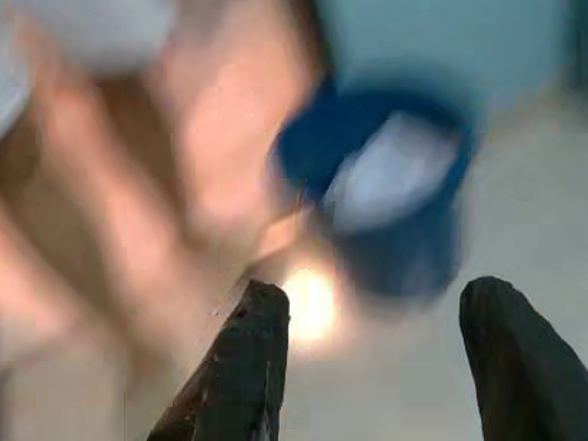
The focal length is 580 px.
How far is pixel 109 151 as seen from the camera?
3.175 ft

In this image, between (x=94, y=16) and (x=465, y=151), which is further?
(x=465, y=151)

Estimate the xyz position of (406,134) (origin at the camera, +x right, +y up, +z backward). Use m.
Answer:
(0.192, 0.146, -0.994)

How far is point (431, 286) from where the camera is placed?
3.211 feet

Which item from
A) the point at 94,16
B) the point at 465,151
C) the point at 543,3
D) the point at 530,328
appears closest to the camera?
the point at 530,328

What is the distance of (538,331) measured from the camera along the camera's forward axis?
8.5 centimetres

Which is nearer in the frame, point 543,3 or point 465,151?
point 465,151

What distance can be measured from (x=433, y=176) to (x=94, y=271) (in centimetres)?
54.5

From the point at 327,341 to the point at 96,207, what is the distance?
436 mm

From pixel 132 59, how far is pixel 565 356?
687mm

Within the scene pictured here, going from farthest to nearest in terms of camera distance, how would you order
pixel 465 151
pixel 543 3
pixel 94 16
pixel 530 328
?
1. pixel 543 3
2. pixel 465 151
3. pixel 94 16
4. pixel 530 328

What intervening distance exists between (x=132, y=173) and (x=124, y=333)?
0.273 m

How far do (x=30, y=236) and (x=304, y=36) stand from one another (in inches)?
19.79

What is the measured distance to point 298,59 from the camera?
1.026 metres

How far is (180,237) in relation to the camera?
4.004ft

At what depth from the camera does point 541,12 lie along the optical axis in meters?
1.031

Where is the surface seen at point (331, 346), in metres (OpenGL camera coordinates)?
(0.065, -0.215, -0.985)

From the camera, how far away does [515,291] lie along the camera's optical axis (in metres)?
0.110

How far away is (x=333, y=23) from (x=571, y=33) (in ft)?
1.472

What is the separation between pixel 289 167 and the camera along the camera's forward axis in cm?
94.8

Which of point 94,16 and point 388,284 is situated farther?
point 388,284

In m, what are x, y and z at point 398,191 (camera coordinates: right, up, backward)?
(0.173, 0.047, -0.956)

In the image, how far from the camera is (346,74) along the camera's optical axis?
990 millimetres
